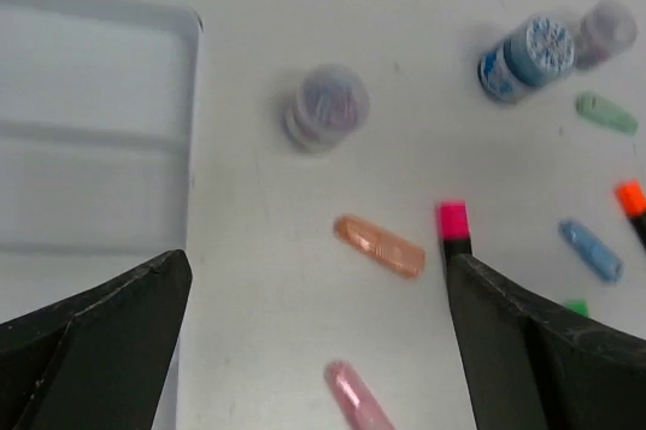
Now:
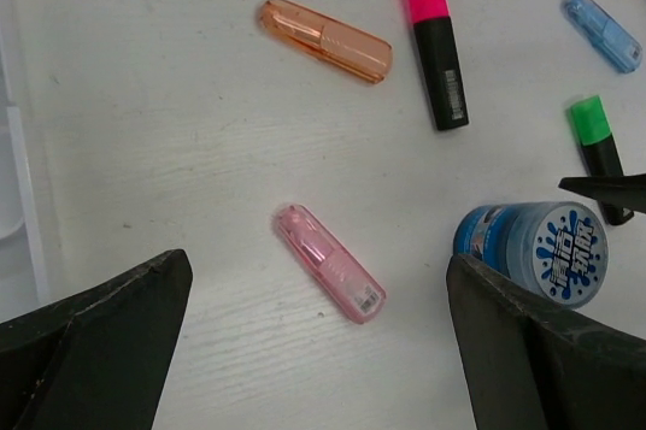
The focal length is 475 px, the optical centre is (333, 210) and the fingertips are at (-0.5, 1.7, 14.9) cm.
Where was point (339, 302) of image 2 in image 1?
out of view
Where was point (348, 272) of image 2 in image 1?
[375, 419]
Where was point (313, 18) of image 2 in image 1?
[373, 230]
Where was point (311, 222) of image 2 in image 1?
[353, 375]
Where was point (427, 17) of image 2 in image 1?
[453, 233]
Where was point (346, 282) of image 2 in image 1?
[372, 426]
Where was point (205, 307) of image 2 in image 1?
[268, 428]
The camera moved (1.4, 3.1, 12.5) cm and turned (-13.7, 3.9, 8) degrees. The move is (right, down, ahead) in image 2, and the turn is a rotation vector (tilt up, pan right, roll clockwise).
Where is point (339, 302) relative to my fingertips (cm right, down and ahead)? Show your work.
Match in image 1: out of view, so can't triangulate
Estimated depth ~ 28.4 cm
Right of the camera = (x - centre x) * depth / focal length = (339 - 333) * 28.4 / 475 = 0.4 cm
Down from the camera = (y - centre y) * depth / focal length = (302 - 210) * 28.4 / 475 = 5.5 cm
From the fingertips = (right, down, depth) - fingertips = (0.4, 5.5, 28.4) - (-0.5, 1.7, 14.9) = (0.9, 3.8, 13.5) cm
Between the fingers? no
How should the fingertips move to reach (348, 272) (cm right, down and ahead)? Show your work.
Match in image 1: (375, 419)
Lens distortion: small, but the shift is too small to rely on once the turn is undone
Estimated depth ~ 28.2 cm
Right of the camera = (x - centre x) * depth / focal length = (348 - 333) * 28.2 / 475 = 0.9 cm
Down from the camera = (y - centre y) * depth / focal length = (272 - 210) * 28.2 / 475 = 3.7 cm
From the fingertips = (right, down, depth) - fingertips = (0.9, 3.7, 28.2) - (-0.5, 1.7, 14.9) = (1.4, 2.0, 13.3) cm
Between the fingers? no
